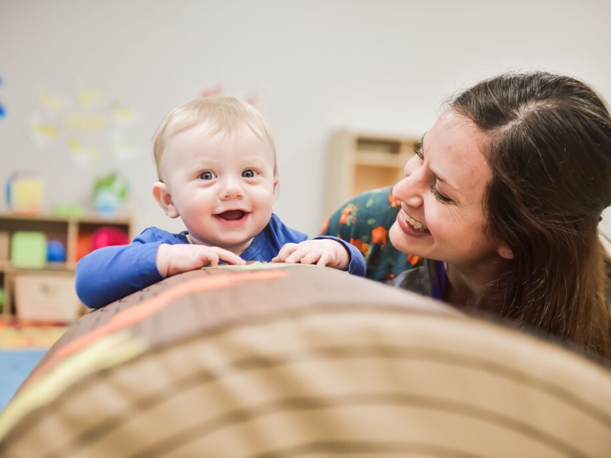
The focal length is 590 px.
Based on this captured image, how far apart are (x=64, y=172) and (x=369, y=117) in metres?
2.28

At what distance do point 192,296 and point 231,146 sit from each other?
1.75ft

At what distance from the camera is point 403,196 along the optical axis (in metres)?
1.12

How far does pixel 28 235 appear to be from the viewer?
12.3ft

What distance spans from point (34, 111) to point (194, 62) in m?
1.13

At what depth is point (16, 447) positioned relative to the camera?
1.16 feet

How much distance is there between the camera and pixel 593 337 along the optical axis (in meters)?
1.10

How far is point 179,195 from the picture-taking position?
38.4 inches

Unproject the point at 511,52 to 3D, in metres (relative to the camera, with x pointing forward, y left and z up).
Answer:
(4.81, -1.69, 1.44)

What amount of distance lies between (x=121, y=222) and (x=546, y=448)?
3.70 m

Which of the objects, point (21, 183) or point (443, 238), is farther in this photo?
point (21, 183)

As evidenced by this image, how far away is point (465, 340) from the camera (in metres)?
0.39

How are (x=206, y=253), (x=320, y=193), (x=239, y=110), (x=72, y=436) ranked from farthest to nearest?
(x=320, y=193) > (x=239, y=110) > (x=206, y=253) > (x=72, y=436)

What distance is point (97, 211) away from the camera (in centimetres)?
396

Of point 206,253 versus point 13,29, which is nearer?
point 206,253

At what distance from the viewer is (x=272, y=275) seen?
1.79 ft

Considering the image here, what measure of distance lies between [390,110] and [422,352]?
4392 mm

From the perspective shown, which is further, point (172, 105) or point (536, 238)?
point (172, 105)

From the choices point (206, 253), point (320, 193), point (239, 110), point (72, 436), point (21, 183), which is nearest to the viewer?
point (72, 436)

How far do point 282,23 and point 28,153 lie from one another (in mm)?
2015

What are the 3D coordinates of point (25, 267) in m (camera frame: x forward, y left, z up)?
(3.68, 1.77, -0.24)

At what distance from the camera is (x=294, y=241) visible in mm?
1183

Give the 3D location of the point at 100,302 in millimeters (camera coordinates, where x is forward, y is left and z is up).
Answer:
(829, 292, -105)
